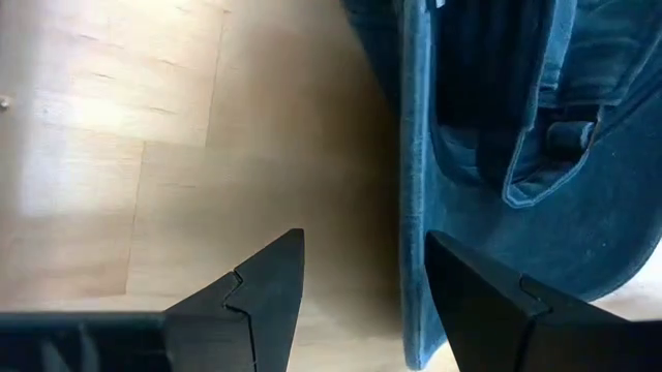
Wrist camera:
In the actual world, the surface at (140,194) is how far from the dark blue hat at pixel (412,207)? 71 millimetres
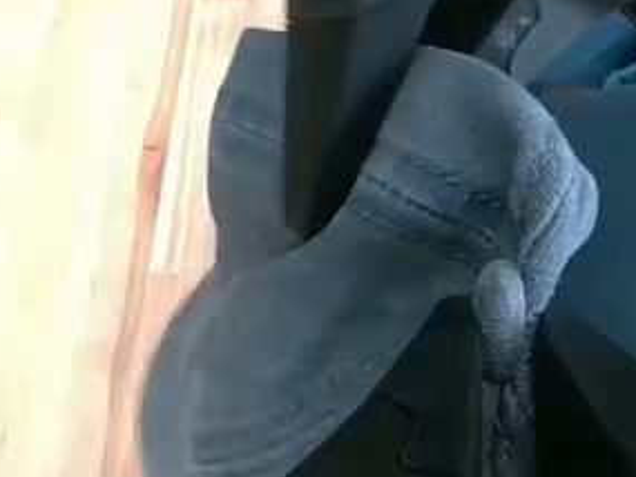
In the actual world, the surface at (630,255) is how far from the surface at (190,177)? 295 millimetres
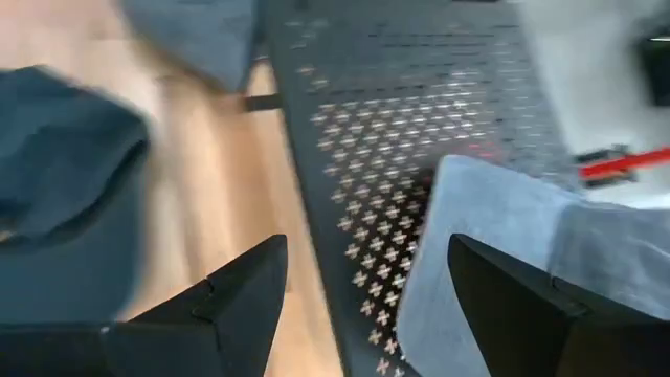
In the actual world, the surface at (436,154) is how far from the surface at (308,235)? 107 millimetres
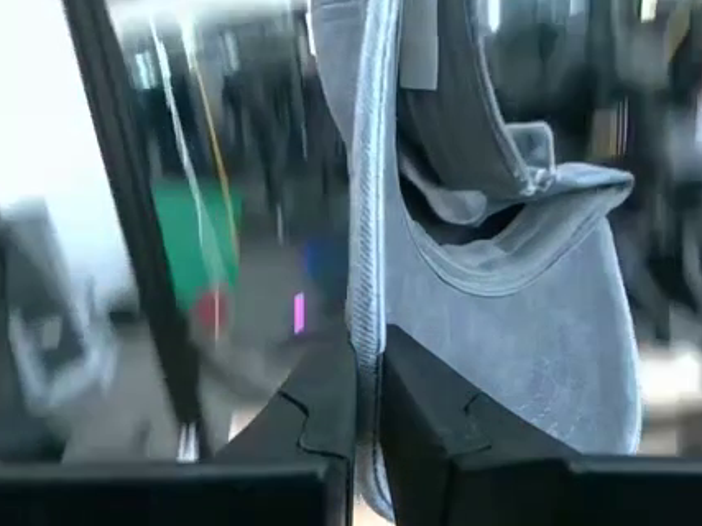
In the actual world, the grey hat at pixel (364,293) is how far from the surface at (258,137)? 3874 millimetres
